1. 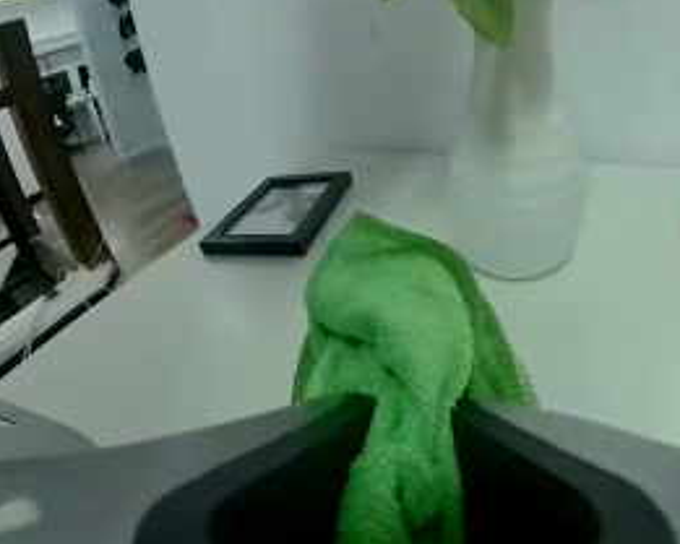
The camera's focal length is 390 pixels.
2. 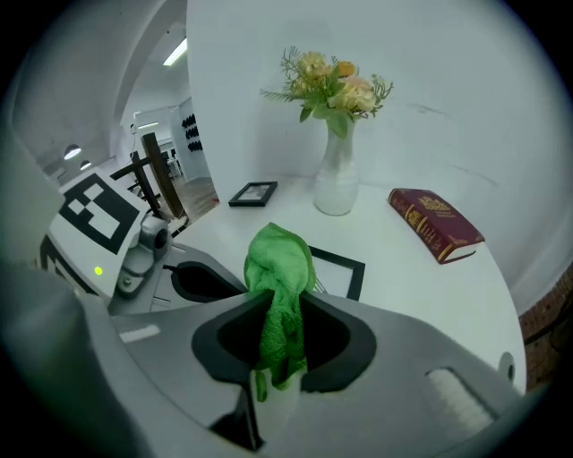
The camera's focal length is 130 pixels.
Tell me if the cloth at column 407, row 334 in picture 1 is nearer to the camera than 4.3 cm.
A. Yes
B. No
B. No
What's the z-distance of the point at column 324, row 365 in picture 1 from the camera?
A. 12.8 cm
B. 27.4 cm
A. 12.8 cm
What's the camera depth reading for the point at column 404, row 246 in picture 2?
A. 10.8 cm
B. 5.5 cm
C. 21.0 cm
C. 21.0 cm
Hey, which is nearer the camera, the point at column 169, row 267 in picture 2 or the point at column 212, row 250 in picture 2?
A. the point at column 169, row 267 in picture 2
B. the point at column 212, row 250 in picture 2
A. the point at column 169, row 267 in picture 2
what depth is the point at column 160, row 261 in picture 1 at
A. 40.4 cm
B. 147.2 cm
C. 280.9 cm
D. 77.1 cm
A. 40.4 cm
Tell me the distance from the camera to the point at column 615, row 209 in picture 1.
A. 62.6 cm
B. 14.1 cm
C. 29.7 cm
C. 29.7 cm
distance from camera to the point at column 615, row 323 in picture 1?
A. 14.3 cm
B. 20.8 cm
B. 20.8 cm
